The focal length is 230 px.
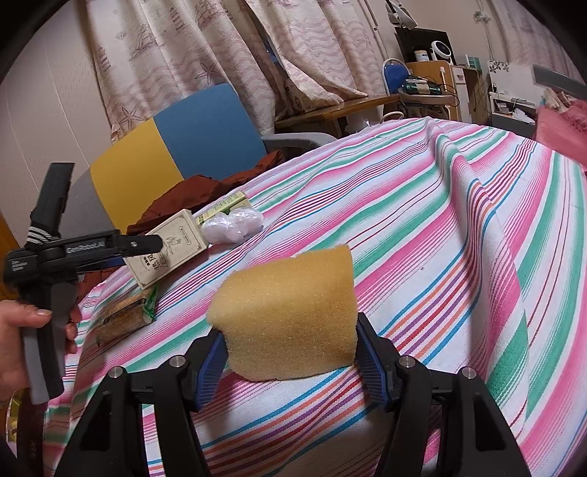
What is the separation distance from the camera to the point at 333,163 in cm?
33.4

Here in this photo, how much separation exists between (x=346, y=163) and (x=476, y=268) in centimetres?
26.5

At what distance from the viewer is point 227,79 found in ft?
2.681

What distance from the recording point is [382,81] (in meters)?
1.152

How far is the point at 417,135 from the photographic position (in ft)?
1.115

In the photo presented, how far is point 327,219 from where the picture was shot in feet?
0.741

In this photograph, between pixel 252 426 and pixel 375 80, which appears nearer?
pixel 252 426

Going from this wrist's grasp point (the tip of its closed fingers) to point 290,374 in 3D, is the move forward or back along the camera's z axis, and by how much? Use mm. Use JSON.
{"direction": "back", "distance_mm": 19}

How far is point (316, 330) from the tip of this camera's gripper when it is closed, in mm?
34

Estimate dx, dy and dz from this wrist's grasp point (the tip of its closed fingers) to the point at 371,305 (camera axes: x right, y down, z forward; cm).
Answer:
(4.8, -0.6, 0.3)

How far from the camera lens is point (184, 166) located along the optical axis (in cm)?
80.0

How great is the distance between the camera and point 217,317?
0.326ft

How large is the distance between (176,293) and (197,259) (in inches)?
2.11

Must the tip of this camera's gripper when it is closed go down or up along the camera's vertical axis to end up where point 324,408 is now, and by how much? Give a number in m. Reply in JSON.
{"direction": "down", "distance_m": 0.039}

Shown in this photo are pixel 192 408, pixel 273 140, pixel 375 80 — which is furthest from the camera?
pixel 375 80

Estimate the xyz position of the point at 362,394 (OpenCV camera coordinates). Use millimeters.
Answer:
(34, 68, 92)

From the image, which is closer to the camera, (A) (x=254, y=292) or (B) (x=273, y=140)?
(A) (x=254, y=292)

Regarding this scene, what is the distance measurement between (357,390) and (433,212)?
6.42 inches

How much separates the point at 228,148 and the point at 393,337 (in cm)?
95.0

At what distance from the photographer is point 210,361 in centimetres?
8.1

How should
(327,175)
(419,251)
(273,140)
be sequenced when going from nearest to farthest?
1. (419,251)
2. (327,175)
3. (273,140)

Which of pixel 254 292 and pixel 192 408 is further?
pixel 254 292

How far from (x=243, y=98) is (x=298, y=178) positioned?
909 mm

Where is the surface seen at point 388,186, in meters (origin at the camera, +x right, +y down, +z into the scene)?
(0.111, -0.081, 0.234)

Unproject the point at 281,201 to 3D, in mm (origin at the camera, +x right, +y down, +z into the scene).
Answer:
(-14, -74, 296)

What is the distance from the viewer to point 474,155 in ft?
0.729

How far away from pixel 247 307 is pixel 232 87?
109.5cm
